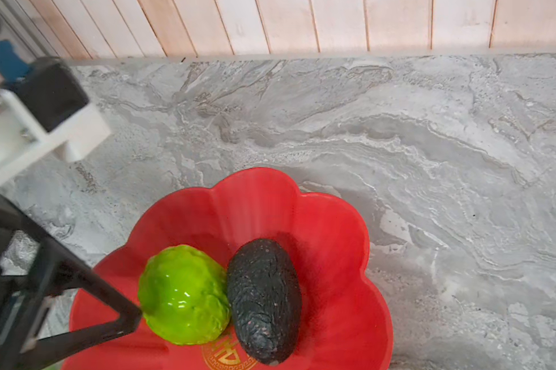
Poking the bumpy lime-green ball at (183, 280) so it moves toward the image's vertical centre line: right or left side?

left

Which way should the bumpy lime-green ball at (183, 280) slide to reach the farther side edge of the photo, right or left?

right

